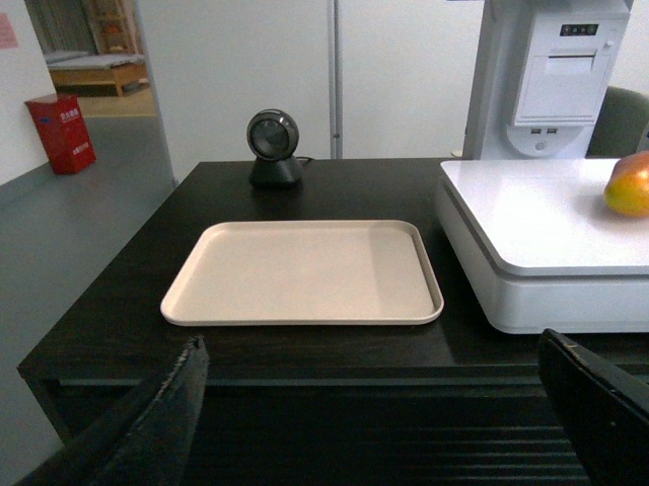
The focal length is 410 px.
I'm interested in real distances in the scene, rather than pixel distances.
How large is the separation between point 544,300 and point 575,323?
0.139 ft

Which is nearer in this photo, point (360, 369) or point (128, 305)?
point (360, 369)

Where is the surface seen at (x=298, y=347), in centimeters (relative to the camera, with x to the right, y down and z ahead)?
(-3.6, 9.5, 40.1)

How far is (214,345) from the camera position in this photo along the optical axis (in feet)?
1.326

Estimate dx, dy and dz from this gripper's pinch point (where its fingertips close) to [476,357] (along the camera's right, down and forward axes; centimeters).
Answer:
(12.3, 7.7, 28.0)

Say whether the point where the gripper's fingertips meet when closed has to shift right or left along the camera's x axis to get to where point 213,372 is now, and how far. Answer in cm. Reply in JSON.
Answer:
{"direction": "left", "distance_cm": 12.3}

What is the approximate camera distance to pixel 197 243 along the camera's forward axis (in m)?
0.548

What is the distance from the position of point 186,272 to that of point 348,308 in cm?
20.6

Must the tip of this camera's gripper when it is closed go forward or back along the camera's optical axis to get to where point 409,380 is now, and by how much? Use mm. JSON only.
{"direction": "forward", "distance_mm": 274}

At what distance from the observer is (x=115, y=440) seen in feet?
0.216

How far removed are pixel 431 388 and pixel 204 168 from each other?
2.167 feet

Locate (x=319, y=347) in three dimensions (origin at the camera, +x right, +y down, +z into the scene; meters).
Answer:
(-0.015, 0.095, 0.400)

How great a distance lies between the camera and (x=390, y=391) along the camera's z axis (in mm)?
375

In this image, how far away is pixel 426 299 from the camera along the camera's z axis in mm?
452

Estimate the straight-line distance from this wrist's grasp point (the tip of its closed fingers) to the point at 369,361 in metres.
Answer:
0.295

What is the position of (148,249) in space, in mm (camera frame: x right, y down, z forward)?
(-261, -3, 567)

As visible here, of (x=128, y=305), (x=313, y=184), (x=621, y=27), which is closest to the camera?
(x=128, y=305)

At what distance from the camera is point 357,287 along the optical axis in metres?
0.475

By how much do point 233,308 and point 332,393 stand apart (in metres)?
0.149

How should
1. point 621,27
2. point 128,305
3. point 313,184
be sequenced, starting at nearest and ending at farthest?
point 128,305 → point 621,27 → point 313,184

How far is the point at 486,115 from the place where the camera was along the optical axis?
2.093 feet

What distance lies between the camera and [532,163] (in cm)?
57.3

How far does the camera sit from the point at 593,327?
1.227 ft

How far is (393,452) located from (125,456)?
388 millimetres

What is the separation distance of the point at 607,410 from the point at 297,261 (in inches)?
18.13

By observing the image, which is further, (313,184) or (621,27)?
(313,184)

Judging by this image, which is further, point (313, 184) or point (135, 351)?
point (313, 184)
